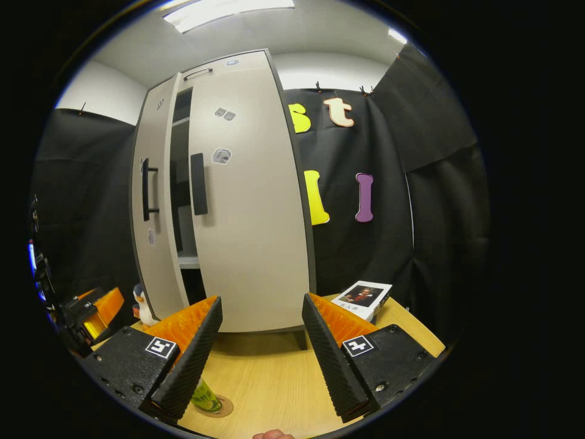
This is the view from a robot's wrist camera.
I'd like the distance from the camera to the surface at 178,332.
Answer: 0.072 meters
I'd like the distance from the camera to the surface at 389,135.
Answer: 0.849 meters
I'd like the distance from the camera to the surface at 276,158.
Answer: 0.353 meters
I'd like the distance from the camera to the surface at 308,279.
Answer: 0.355 meters
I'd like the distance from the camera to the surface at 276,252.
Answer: 0.347 meters
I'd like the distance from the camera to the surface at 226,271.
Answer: 0.331 meters
